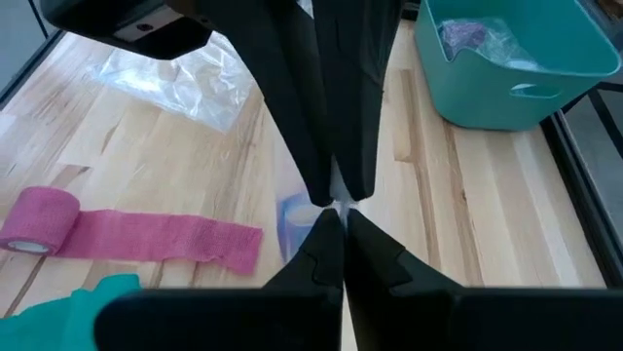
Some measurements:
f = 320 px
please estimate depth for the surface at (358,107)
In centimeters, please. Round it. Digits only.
9

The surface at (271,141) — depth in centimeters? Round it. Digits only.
41

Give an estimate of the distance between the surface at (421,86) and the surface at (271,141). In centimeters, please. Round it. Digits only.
26

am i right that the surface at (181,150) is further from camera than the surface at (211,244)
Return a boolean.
true

